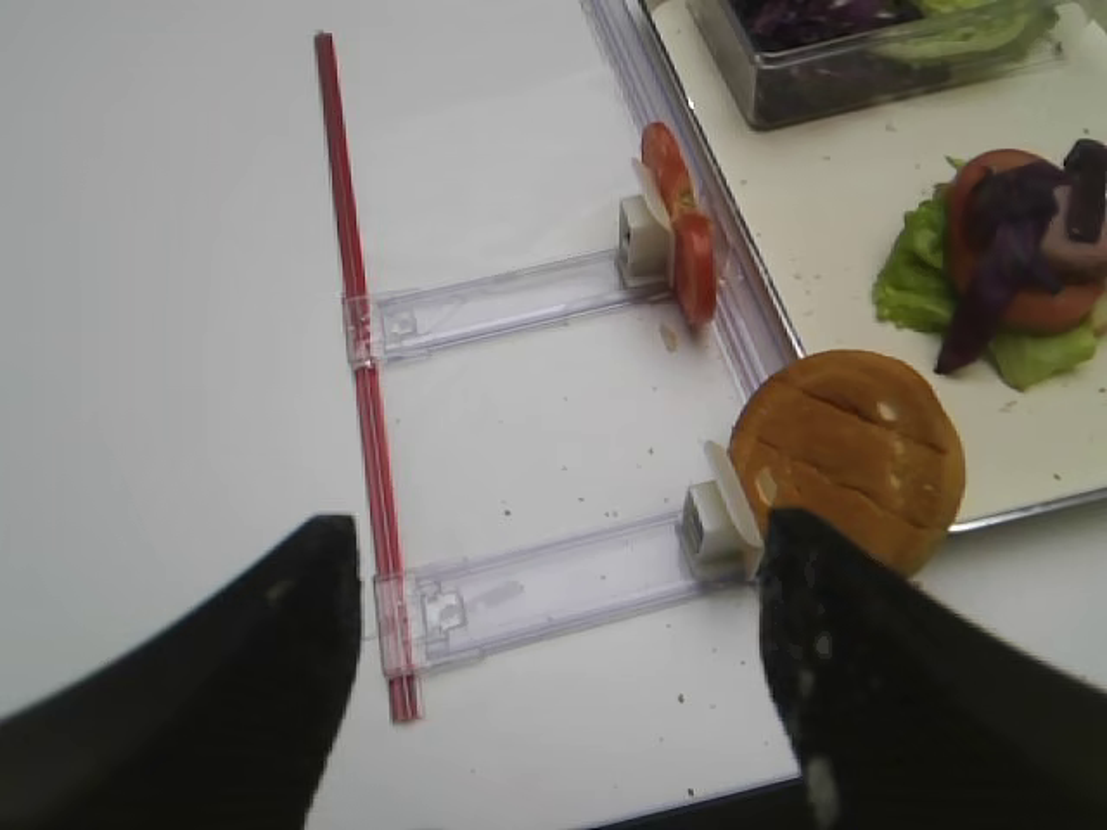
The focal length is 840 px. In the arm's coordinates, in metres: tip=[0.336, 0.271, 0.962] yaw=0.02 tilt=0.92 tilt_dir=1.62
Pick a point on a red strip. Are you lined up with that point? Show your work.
Red strip: pixel (405, 701)
Where the gripper would land if lowered vertically: (582, 759)
Offset right in the picture ≈ -0.064 m
Offset up in the picture ≈ 0.020 m
Picture right, in the arm's axes = (cos(yaw), sin(yaw)) = (cos(0.02), sin(0.02)) = (1.000, 0.020)
Picture up, in the arm's axes = (-sin(yaw), cos(yaw)) = (-0.020, 1.000)
Move = offset right × picture right + offset up × picture up = -0.064 × (1.000, 0.020) + 0.020 × (-0.020, 1.000) = (-0.064, 0.019) m
New position = tip + move = (0.336, 0.271) + (-0.064, 0.019) = (0.272, 0.290) m
Length of the move = √((-0.064)² + 0.019²) = 0.067 m
Lined up (within 0.02 m)? 0.067 ≥ 0.02, so no
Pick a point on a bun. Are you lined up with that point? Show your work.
Bun: pixel (848, 436)
Where the gripper would land if lowered vertically: (582, 759)
Offset right in the picture ≈ 0.096 m
Offset up in the picture ≈ 0.094 m
Picture right, in the arm's axes = (cos(yaw), sin(yaw)) = (cos(0.02), sin(0.02)) = (1.000, 0.020)
Picture up, in the arm's axes = (-sin(yaw), cos(yaw)) = (-0.020, 1.000)
Move = offset right × picture right + offset up × picture up = 0.096 × (1.000, 0.020) + 0.094 × (-0.020, 1.000) = (0.094, 0.096) m
New position = tip + move = (0.336, 0.271) + (0.094, 0.096) = (0.430, 0.367) m
Length of the move = √(0.094² + 0.096²) = 0.134 m
Lined up (within 0.02 m)? 0.134 ≥ 0.02, so no
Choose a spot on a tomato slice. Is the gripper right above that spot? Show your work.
Tomato slice: pixel (694, 255)
Where the gripper would land if lowered vertically: (582, 759)
Offset right in the picture ≈ 0.051 m
Offset up in the picture ≈ 0.177 m
Picture right, in the arm's axes = (cos(yaw), sin(yaw)) = (cos(0.02), sin(0.02)) = (1.000, 0.020)
Picture up, in the arm's axes = (-sin(yaw), cos(yaw)) = (-0.020, 1.000)
Move = offset right × picture right + offset up × picture up = 0.051 × (1.000, 0.020) + 0.177 × (-0.020, 1.000) = (0.047, 0.178) m
New position = tip + move = (0.336, 0.271) + (0.047, 0.178) = (0.383, 0.449) m
Length of the move = √(0.047² + 0.178²) = 0.184 m
Lined up (within 0.02 m)? 0.184 ≥ 0.02, so no
